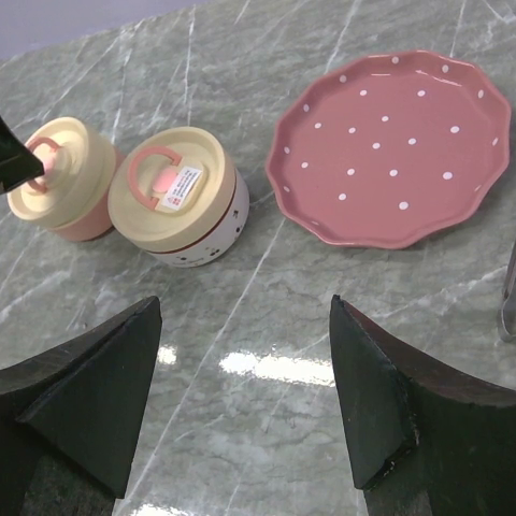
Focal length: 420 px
[request] you're the gripper. is the small printed label near (188, 176) less than 50 cm from your fingertips? Yes or no?
[reply] yes
[request] Looking at the image, is the dotted pink plate near (391, 149) situated on the gripper's left or right? Reply in plain English.
[reply] Looks like right.
[request] What left-right shift would put the TCP in line with the container near (178, 198) (centimetres)? Reply in plain English.
[reply] It comes to 6.1 cm to the left.
